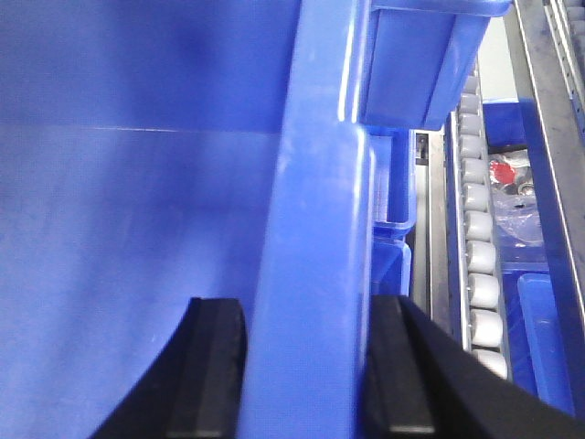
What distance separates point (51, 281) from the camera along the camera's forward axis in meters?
0.278

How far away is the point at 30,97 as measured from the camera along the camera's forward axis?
291mm

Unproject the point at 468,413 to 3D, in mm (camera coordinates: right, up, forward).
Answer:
(26, -31, 68)

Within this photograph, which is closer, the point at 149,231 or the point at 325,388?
the point at 325,388

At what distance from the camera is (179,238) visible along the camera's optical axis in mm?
285

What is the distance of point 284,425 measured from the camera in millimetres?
78

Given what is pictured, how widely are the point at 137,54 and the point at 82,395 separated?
19.0 centimetres

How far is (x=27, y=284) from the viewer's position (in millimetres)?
277

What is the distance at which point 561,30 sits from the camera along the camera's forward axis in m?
0.558

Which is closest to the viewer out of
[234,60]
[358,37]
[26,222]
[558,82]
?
[358,37]

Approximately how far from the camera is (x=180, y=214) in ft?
0.958

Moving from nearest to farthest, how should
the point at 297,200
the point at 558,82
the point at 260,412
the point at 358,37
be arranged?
the point at 260,412 → the point at 297,200 → the point at 358,37 → the point at 558,82

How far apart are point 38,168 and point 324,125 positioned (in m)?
0.263

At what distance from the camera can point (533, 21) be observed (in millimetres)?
552

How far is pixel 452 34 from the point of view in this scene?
420mm

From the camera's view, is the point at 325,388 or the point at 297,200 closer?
the point at 325,388

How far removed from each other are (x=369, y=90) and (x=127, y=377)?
36.9 centimetres

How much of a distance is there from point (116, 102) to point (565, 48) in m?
0.545

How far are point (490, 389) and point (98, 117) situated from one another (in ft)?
0.981

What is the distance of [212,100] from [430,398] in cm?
23.7

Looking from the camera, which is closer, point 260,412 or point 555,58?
point 260,412

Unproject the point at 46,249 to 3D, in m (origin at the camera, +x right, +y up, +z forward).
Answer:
(-0.155, -0.028, 0.286)

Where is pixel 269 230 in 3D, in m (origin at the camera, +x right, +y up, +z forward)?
(-0.005, -0.006, 0.101)
